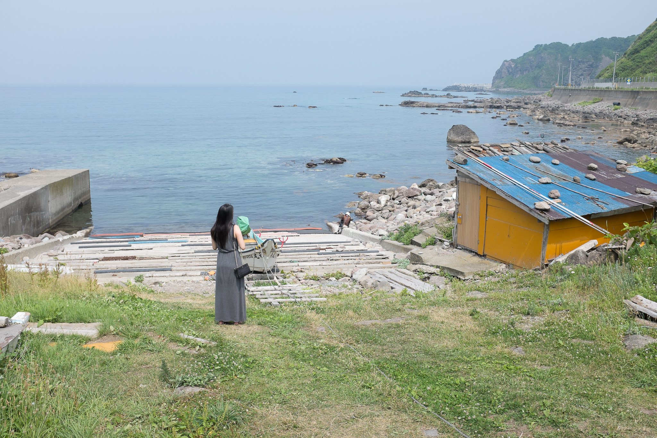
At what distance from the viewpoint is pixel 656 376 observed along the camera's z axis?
574 cm

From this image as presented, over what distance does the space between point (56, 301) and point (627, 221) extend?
13.5 meters

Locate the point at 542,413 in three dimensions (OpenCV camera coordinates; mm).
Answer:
(2187, 1985, 5078)

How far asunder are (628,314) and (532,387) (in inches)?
123

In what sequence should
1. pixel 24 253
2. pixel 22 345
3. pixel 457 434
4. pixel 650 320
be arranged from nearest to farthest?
pixel 457 434 < pixel 22 345 < pixel 650 320 < pixel 24 253

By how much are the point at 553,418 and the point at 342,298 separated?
6312 millimetres

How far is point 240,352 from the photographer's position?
6512 mm

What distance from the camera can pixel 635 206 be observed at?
1281cm

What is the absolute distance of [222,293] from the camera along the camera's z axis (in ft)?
26.2

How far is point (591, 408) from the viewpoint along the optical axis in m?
5.14

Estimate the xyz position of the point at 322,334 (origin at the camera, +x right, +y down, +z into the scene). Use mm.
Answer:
(-88, 1810, 7781)

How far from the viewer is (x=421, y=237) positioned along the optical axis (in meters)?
16.7

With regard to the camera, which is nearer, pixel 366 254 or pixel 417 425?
pixel 417 425

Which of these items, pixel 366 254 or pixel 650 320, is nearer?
pixel 650 320

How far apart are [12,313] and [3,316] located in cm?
147

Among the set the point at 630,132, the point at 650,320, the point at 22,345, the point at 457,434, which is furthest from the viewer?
the point at 630,132

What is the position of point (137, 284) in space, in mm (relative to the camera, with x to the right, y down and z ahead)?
(-4833, 1645, 12539)

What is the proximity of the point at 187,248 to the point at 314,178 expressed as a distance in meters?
25.2

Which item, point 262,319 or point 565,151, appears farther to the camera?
point 565,151

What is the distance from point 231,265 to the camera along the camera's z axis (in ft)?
26.3

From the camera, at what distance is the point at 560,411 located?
16.7 feet

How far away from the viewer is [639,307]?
7.64 metres

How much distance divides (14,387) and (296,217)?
25362mm
